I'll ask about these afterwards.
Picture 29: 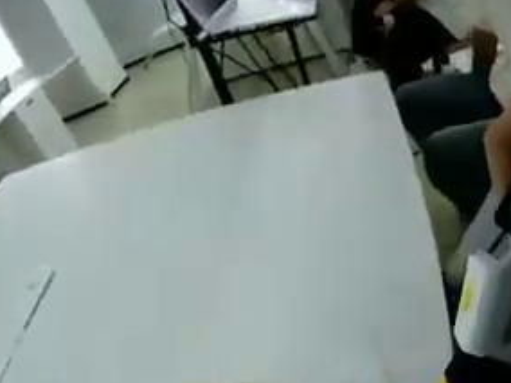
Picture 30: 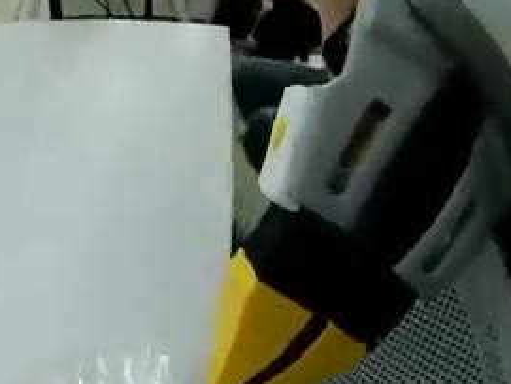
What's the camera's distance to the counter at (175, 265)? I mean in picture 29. The camera is 49.7 cm from the counter at (175, 265).
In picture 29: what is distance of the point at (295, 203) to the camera About 51.1 cm.
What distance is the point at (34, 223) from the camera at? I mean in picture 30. Estimated at 31.6 cm.
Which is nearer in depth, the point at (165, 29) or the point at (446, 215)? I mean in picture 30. That's the point at (446, 215).
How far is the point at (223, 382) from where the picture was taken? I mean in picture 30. 12.5 cm, roughly.
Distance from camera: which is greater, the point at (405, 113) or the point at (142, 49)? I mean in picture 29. The farther one is the point at (142, 49).
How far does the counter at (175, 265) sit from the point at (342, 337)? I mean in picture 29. That's roughly 25.1 cm.
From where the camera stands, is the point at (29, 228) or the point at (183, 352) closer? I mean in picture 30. The point at (183, 352), it seems.
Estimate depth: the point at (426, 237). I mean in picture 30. 10.2 cm from the camera.
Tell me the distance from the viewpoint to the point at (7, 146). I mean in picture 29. It's about 266.9 cm away.
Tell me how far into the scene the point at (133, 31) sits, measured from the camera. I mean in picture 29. Close to 457.1 cm.
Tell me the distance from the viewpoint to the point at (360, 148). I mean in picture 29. The camera is 55.8 cm from the point at (360, 148).
